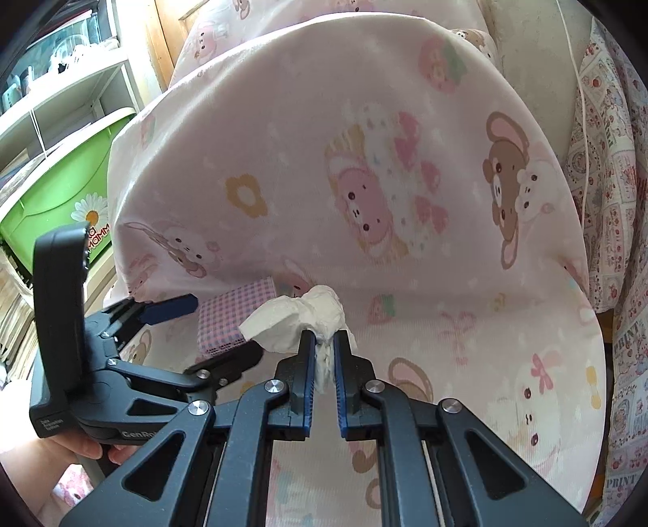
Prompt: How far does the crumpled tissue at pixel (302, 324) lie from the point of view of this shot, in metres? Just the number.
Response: 0.125

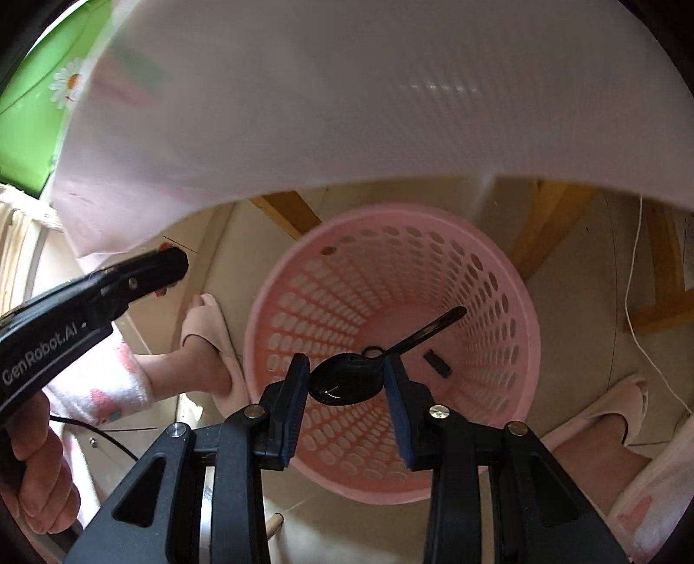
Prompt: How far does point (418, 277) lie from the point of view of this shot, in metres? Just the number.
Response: 0.315

